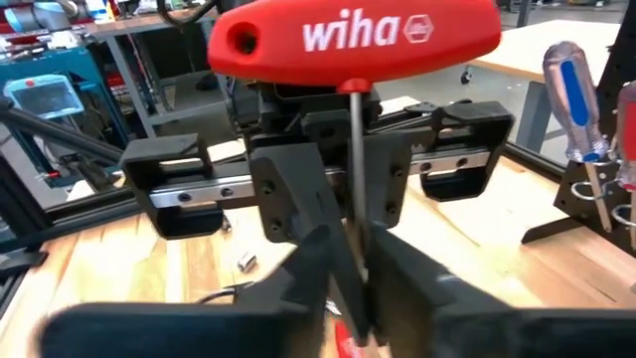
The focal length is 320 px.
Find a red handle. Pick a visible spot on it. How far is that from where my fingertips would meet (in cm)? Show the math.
Where the fingertips would meet: pixel (350, 235), depth ≈ 10.9 cm
Red handle: pixel (350, 44), depth ≈ 8.7 cm
Forward = object depth − fingertip depth = 8.7 − 10.9 = -2.2 cm
Right of the fingertips ≈ -0.2 cm
Down from the fingertips ≈ -5.6 cm
Straight-line distance = √(forward² + right² + down²) = √((-2.2)² + (-0.2)² + (-5.6)²) = 6.0 cm
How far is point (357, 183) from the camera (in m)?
0.11
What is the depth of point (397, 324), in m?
0.08
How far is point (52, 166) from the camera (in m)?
2.06
